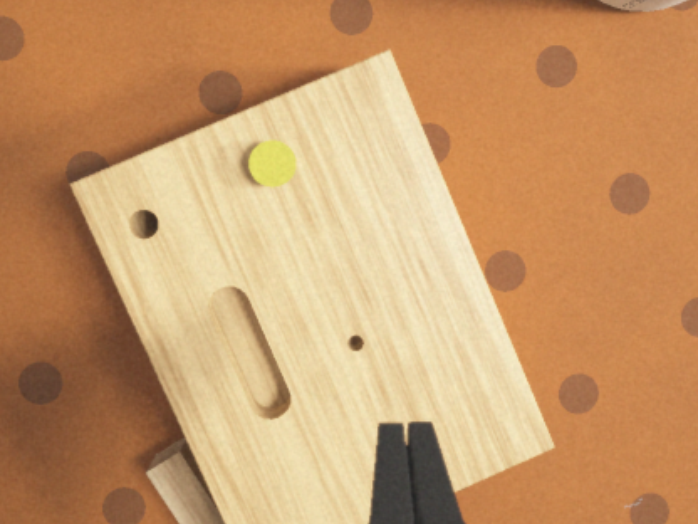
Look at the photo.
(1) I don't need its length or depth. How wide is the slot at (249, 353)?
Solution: 12 mm
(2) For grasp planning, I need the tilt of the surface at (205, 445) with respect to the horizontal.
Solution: 0 degrees
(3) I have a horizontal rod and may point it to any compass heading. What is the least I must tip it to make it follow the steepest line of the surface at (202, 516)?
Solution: 0 degrees
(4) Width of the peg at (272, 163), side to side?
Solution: 13 mm
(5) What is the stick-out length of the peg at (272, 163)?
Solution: 7 mm
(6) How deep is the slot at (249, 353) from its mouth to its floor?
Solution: 11 mm
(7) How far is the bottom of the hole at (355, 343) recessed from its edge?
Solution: 8 mm
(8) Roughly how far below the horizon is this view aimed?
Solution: 82 degrees
